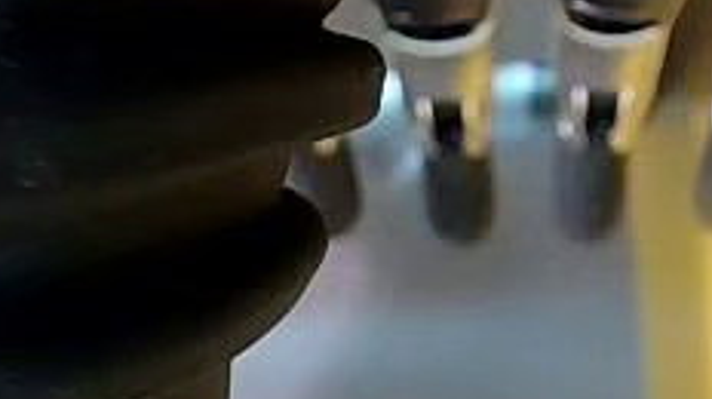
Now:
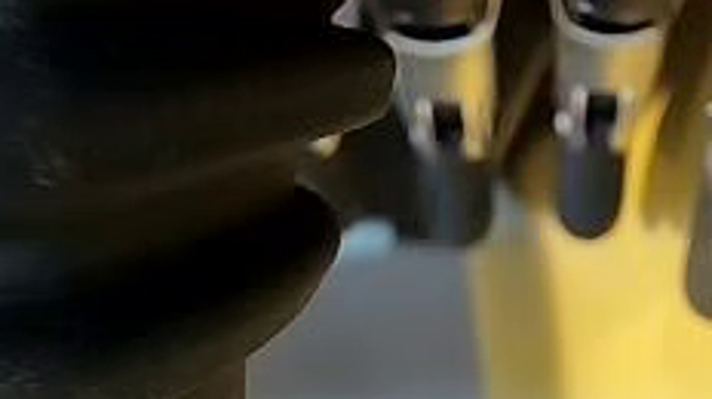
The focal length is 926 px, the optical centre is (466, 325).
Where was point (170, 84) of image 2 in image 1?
on the gripper
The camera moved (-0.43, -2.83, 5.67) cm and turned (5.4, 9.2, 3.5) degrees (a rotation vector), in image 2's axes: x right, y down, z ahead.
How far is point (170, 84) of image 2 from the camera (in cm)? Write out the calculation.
In image 1: it moves with the camera, so can't triangulate
Depth by eye ≈ 5.3 cm
